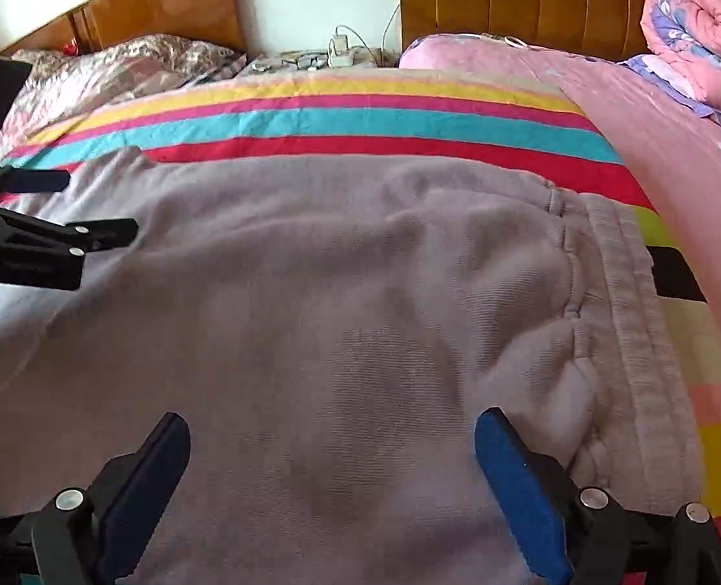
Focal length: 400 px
Compute the depth of the pants at (300, 305) in camera coordinates. -> ~6.8 inches
Where along the depth axis is the striped blanket at (365, 116), counting from the camera? -> ~13.2 inches
What's the range from the camera to the waistband? -> ~5.8 inches
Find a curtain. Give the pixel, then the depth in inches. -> Not visible
